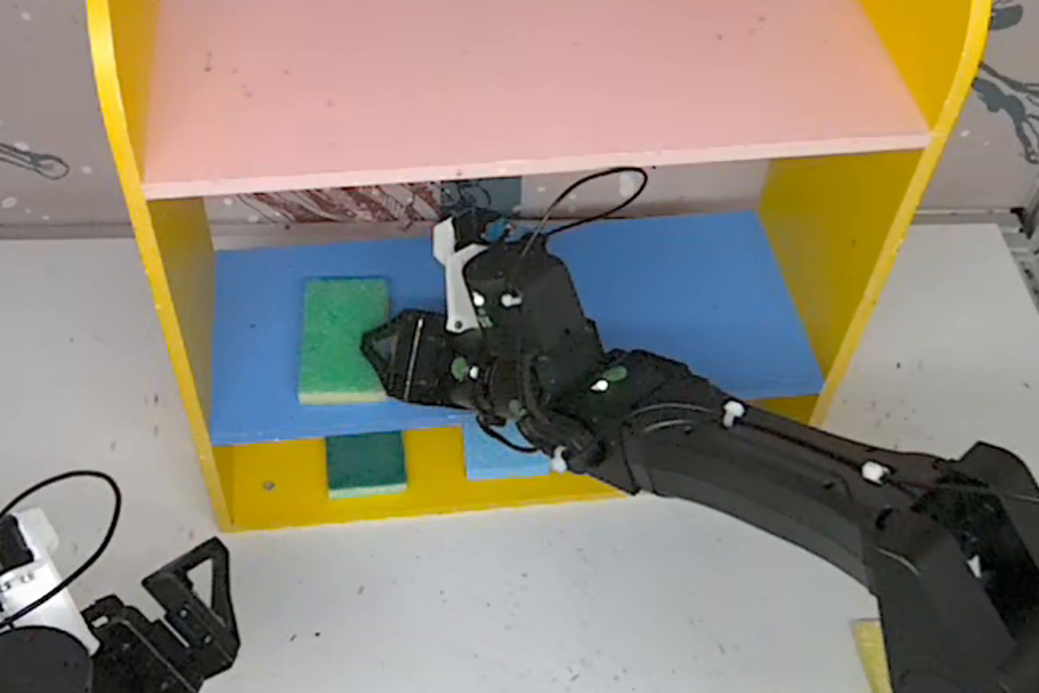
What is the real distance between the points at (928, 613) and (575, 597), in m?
0.473
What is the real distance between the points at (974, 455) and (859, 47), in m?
0.337
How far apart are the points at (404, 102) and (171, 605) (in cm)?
33.8
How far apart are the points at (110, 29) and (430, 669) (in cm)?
54.9
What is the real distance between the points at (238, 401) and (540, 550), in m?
0.287
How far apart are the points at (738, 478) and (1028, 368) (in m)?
0.652
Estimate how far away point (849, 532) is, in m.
0.559
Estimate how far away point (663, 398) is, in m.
0.685
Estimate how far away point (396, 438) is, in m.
1.023
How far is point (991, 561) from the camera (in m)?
0.585
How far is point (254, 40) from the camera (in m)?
0.786
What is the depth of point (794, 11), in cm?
80.5
